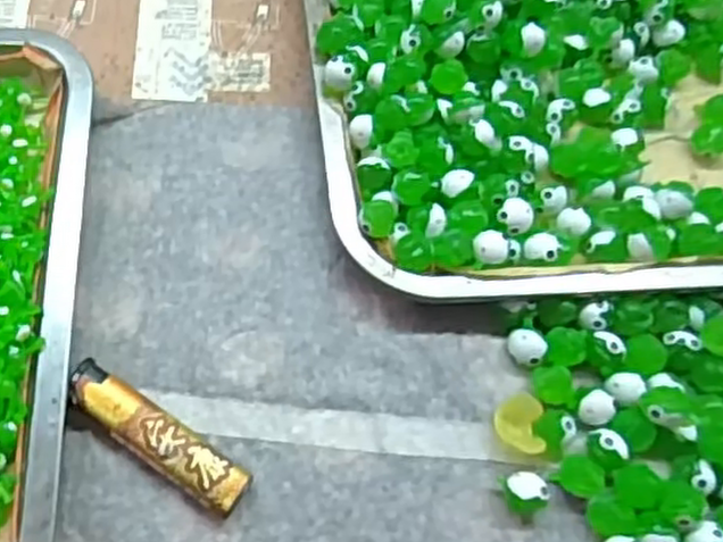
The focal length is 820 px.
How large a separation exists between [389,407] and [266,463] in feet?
0.180

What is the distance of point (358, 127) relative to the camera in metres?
0.367

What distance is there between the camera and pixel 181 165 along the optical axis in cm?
36.9

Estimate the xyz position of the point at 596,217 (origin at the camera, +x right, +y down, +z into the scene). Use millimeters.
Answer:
(98, -25, 386)

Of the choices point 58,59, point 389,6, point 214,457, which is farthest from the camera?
point 389,6

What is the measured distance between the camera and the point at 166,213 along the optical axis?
1.177 feet

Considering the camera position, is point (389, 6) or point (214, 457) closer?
point (214, 457)

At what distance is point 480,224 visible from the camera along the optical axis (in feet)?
1.171

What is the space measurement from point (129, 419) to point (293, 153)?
0.145 meters

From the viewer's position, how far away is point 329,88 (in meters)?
0.371

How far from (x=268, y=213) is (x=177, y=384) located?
8.8cm

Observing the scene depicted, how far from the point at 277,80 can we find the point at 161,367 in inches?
6.09

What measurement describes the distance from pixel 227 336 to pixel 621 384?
156 millimetres

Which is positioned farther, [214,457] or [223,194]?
[223,194]

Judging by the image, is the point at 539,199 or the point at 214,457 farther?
the point at 539,199

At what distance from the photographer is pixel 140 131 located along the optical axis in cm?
37.3

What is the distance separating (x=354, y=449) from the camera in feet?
1.109

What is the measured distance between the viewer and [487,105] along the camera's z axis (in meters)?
0.388

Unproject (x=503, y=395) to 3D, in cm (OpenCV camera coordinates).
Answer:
(5.4, 5.0, 35.8)

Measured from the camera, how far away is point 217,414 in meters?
0.331

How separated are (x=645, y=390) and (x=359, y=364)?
0.109m

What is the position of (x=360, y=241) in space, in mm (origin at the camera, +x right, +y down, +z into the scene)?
(-2, -13, 351)

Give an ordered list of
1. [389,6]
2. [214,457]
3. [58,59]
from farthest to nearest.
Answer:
[389,6], [58,59], [214,457]
